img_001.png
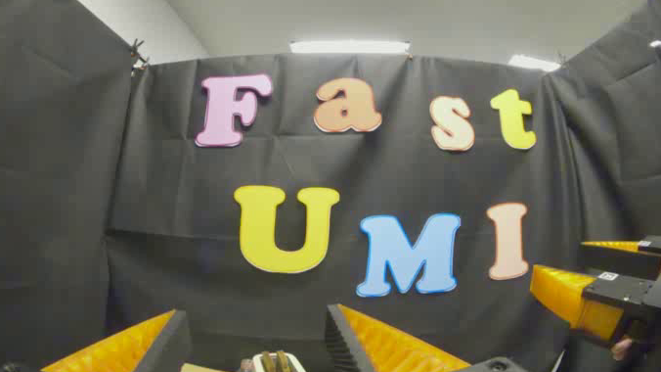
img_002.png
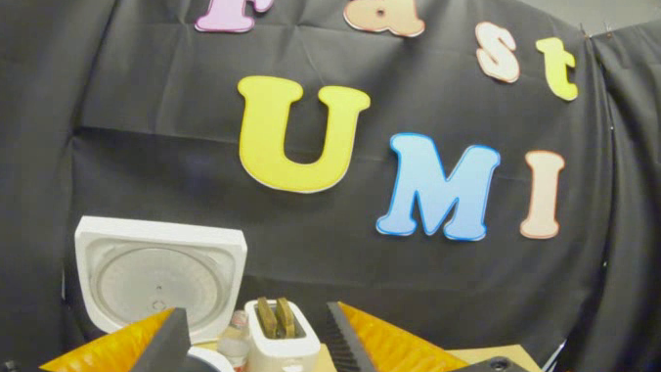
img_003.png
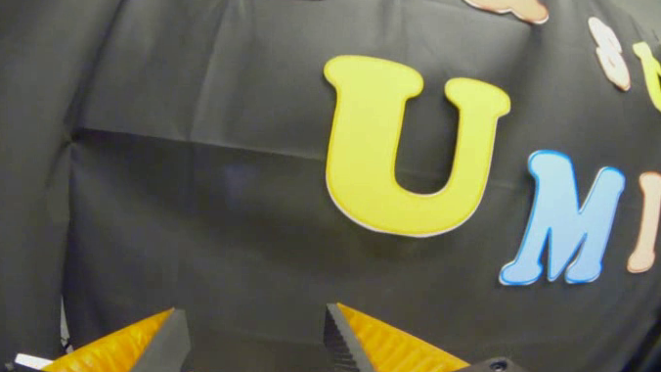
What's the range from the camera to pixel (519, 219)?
420 millimetres

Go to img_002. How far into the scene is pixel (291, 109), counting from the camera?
839 millimetres

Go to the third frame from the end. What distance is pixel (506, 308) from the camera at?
982 millimetres

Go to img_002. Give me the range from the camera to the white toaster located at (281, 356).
513 millimetres

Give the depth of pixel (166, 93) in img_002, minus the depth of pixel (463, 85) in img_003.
417 millimetres

